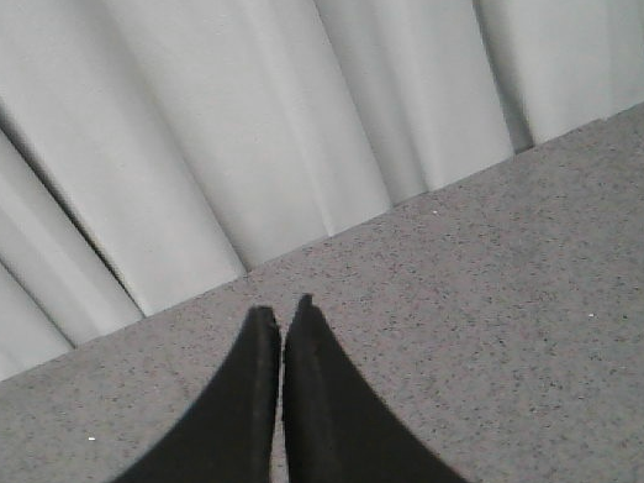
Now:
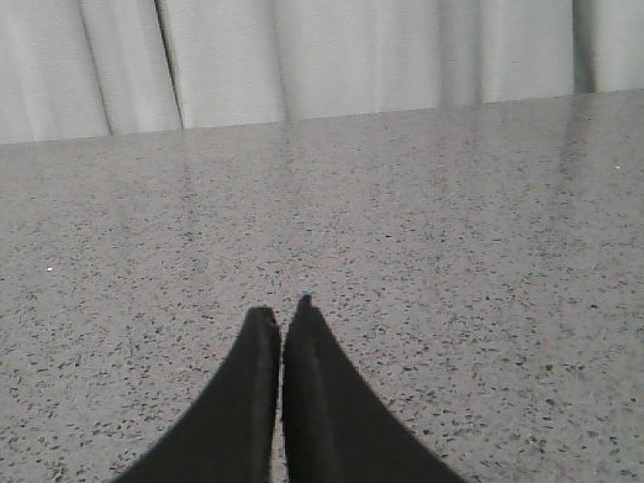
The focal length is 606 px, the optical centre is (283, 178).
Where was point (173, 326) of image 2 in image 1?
out of view
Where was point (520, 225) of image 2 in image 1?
[523, 456]
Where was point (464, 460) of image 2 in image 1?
out of view
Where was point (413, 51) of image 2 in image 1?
[349, 171]
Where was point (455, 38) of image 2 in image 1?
[385, 137]
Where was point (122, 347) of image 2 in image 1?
out of view
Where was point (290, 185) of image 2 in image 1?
hidden
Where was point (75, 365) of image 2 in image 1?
out of view
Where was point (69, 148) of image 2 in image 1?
[38, 388]
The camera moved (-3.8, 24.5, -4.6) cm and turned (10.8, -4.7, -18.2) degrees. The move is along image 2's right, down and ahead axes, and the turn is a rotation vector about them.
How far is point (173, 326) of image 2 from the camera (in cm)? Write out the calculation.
Match in image 1: out of view, so can't triangulate
Depth ≈ 29.2 cm
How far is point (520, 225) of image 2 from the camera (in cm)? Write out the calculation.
Match in image 1: (523, 456)
Lens distortion: small
With the camera's turn undone = (523, 456) rotated by (-10.8, 4.7, 18.2) degrees = (481, 704)
Parallax in y = 704 - 225 = 479 px
Pixels from centre = 704 - 178 = 526 px
Depth = (focal length * move down - pixels from centre * move ahead) / parallax = (606 * 24.5 - 526 * (-4.6)) / 479 = (14847 - (-2419.6)) / 479 = 17266.6 / 479 = 36.0 cm
